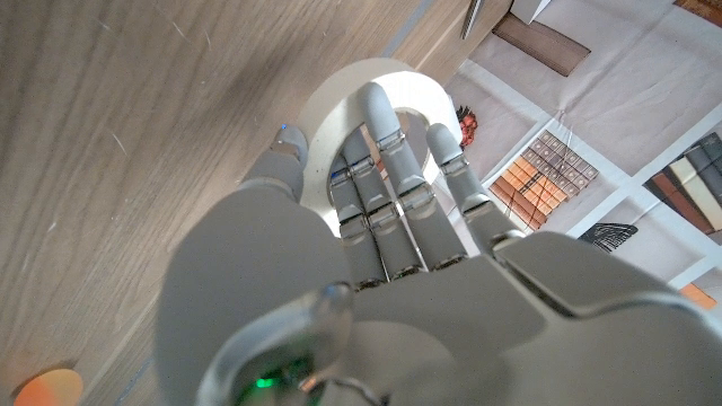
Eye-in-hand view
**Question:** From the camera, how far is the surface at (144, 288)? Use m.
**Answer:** 0.259 meters

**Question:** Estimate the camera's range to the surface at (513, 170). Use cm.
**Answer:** 45.7 centimeters

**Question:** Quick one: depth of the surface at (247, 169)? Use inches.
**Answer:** 9.6 inches

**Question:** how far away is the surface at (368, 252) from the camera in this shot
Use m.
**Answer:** 0.114 meters

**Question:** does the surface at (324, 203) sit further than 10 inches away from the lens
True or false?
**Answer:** false

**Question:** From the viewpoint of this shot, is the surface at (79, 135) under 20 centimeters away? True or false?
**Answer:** true

